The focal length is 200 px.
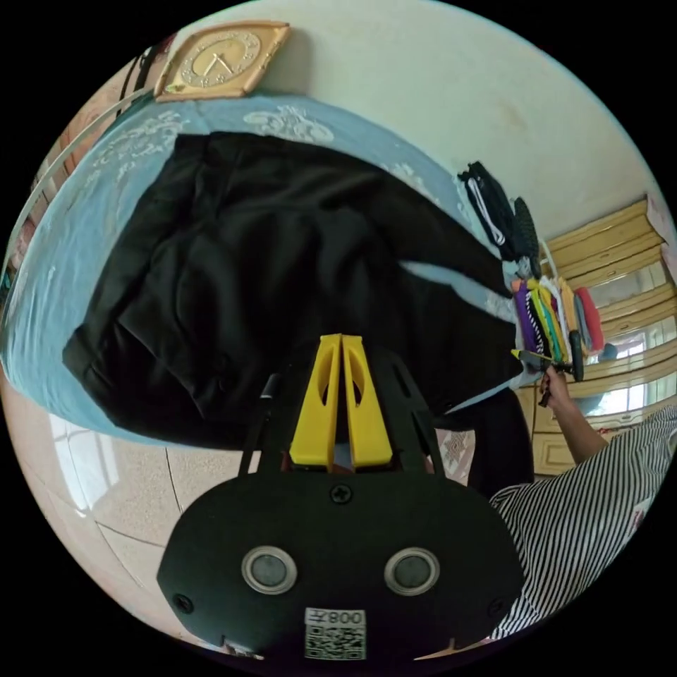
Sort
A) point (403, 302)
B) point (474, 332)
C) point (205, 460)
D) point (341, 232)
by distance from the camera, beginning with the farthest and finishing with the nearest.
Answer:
point (205, 460)
point (474, 332)
point (403, 302)
point (341, 232)

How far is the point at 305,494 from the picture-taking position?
0.047 m

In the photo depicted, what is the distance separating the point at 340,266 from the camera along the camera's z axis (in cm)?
26.5

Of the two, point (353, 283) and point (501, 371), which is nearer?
point (353, 283)

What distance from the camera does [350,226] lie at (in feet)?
0.814

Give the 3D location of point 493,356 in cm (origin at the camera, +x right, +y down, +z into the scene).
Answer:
(44.3, 3.6, 47.6)

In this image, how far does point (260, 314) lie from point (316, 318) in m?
0.074

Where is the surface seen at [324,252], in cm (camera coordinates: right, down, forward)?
(-2.3, -12.6, 25.7)

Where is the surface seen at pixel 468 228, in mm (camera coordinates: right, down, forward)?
(500, -455, 602)

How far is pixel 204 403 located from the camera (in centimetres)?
17.0

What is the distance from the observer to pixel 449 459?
3.494ft

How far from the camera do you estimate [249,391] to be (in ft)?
0.655

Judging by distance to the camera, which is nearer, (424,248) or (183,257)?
(183,257)

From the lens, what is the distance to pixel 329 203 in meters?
0.274

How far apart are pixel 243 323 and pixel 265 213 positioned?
0.162m

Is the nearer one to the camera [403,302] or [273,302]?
[273,302]

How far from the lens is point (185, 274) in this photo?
166mm

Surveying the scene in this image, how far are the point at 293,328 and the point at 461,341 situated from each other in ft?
1.209

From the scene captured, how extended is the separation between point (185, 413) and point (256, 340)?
113 mm

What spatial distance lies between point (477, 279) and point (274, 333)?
0.621m

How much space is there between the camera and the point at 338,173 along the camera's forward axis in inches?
12.68

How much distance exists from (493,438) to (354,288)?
62.2 cm

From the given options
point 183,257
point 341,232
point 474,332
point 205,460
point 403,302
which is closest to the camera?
point 183,257
